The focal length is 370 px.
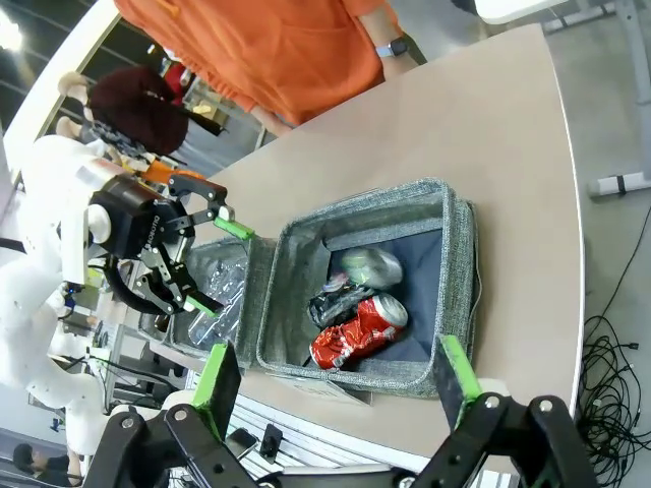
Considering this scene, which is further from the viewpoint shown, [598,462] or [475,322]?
[598,462]

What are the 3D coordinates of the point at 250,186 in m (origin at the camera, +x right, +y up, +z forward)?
(-0.192, 0.165, 0.916)

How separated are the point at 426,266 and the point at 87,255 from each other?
14.71 inches

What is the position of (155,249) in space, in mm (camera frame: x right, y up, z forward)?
(-182, 2, 364)

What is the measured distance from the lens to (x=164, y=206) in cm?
36.1

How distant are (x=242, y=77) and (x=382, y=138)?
355 millimetres

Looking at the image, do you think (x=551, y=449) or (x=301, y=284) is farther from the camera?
(x=301, y=284)

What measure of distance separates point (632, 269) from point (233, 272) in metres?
1.167

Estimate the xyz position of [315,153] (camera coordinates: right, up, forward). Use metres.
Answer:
(-0.021, 0.201, 0.737)

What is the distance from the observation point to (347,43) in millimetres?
652

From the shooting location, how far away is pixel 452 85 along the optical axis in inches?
20.37

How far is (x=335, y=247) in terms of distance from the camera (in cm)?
56.4

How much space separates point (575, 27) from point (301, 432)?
77.03 inches

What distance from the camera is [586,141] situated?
1114 mm

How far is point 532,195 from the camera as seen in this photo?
0.370 metres

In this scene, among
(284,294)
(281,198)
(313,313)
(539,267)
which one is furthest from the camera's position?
(281,198)

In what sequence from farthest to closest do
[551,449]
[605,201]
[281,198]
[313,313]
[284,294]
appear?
[605,201] > [281,198] > [284,294] > [313,313] > [551,449]

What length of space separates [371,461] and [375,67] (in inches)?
27.64

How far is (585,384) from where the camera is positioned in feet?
2.866

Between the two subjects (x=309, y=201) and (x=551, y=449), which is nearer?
(x=551, y=449)

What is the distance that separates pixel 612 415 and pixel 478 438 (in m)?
1.136

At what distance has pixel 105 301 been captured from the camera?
2537mm

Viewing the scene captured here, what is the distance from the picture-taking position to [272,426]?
558mm
